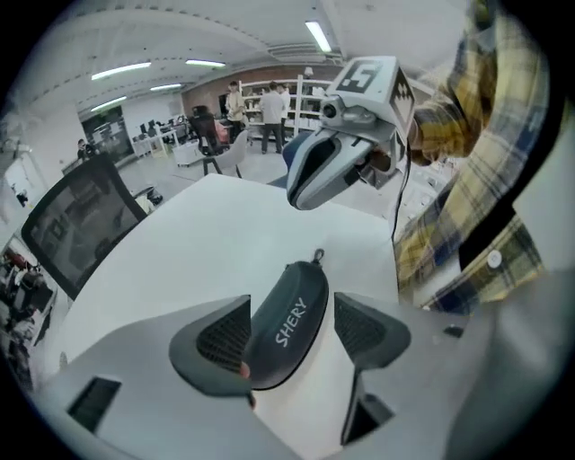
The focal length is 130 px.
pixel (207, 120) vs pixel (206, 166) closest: pixel (206, 166)
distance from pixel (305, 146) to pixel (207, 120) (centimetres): 240.4
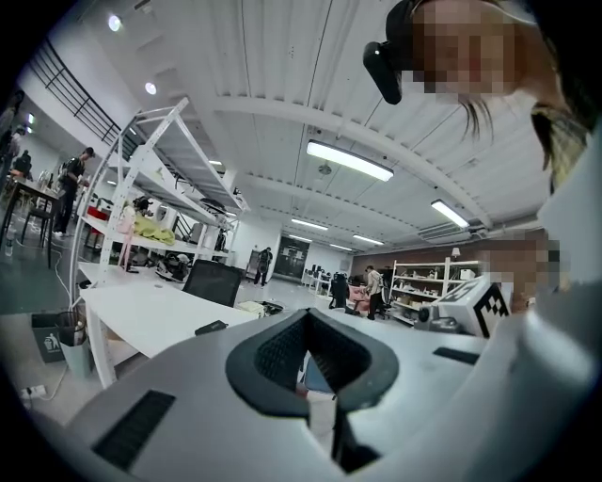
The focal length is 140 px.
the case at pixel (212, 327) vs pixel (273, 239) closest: case at pixel (212, 327)
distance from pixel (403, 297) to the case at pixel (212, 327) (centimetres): 486.0
